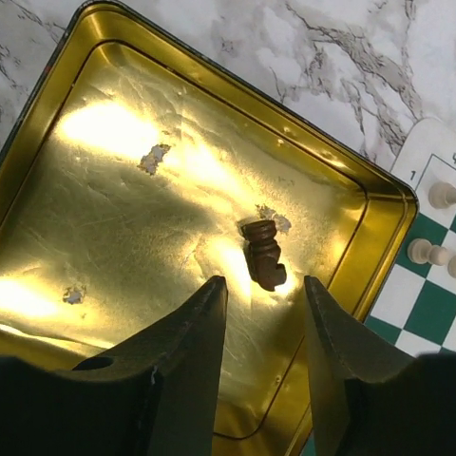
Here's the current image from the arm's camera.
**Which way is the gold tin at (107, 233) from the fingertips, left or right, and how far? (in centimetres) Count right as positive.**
-8.1

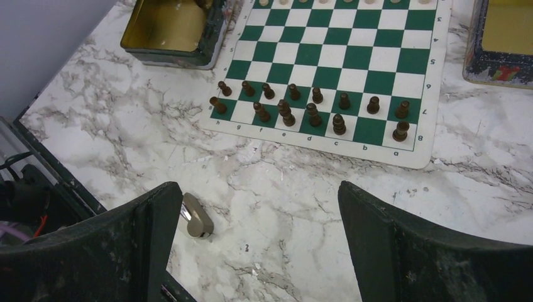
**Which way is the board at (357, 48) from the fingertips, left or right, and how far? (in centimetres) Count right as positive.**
13.9

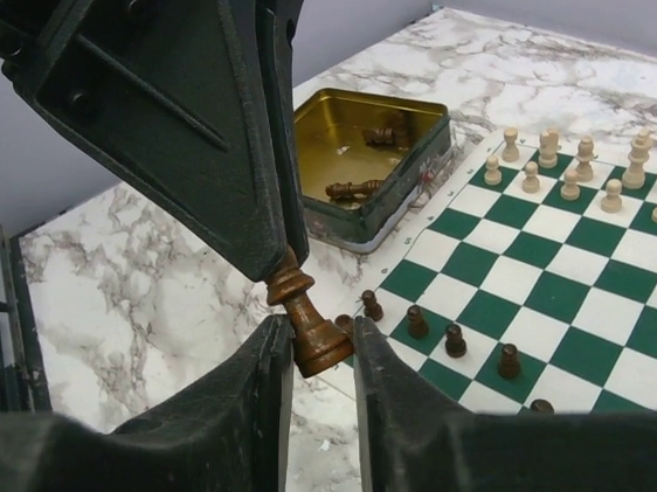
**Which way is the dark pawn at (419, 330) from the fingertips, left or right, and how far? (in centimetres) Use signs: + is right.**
6.5

